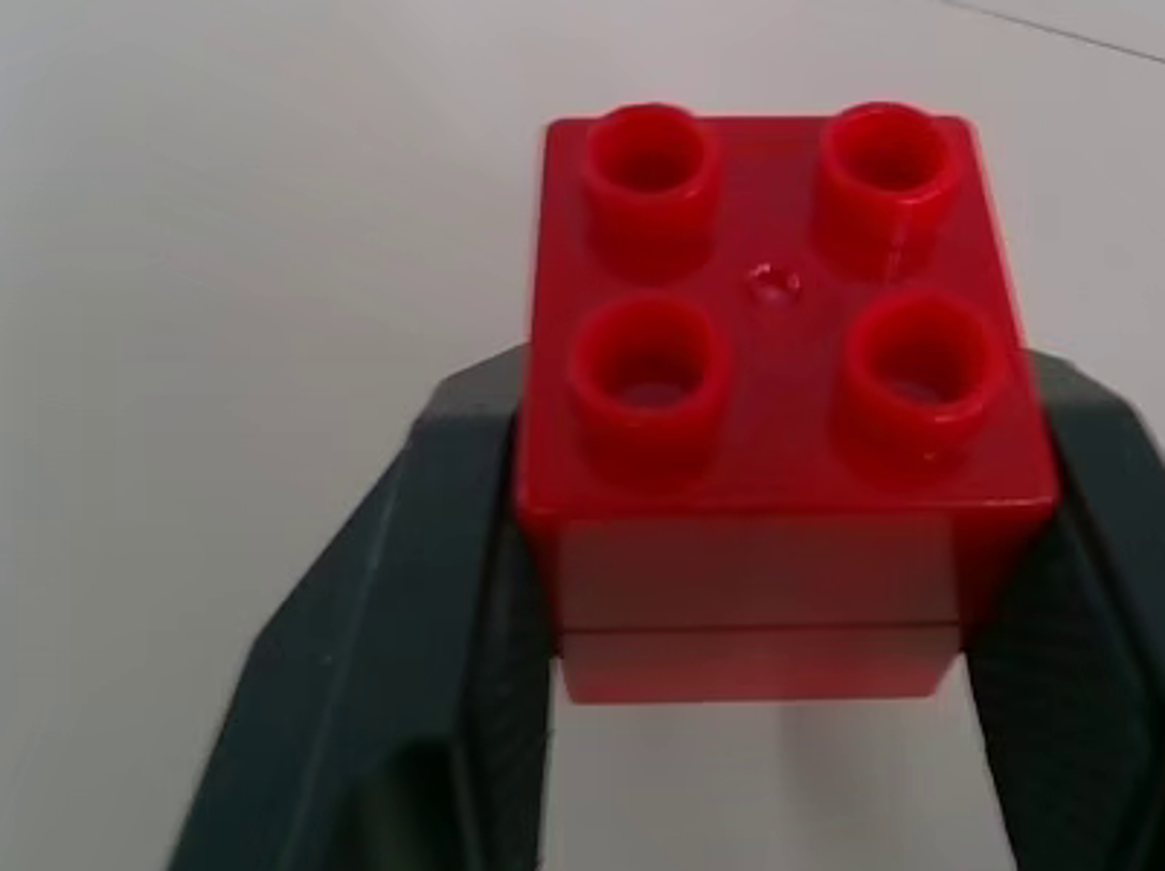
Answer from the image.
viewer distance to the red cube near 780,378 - 7.1 cm
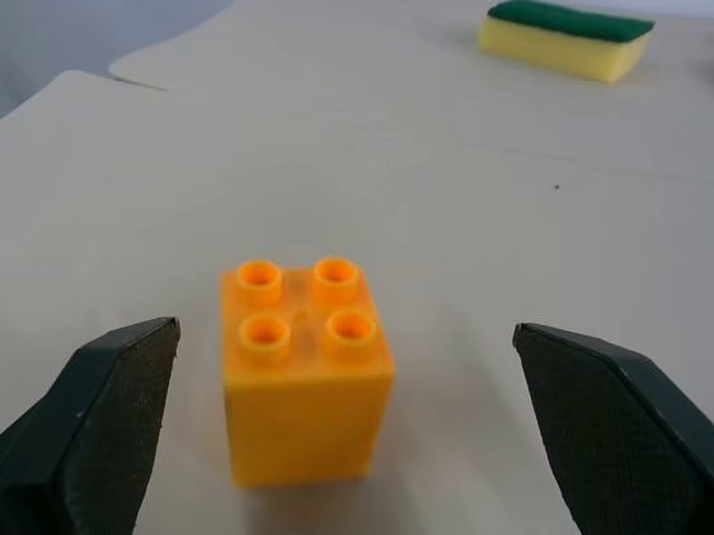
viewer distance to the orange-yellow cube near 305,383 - 9.4 cm
